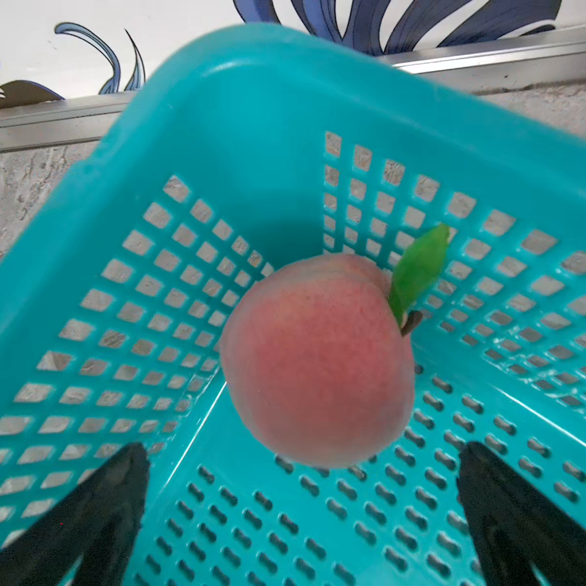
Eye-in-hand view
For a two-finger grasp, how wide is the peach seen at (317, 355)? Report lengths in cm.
Approx. 6.2 centimetres

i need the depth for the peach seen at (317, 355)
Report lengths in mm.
Approx. 99 millimetres

